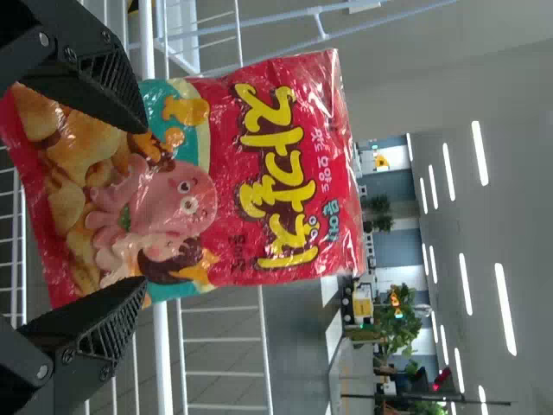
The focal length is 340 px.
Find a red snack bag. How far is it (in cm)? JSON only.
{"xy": [235, 192], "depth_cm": 21.1}
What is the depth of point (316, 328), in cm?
508.1
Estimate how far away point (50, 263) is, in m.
0.201
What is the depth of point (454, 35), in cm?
119.1
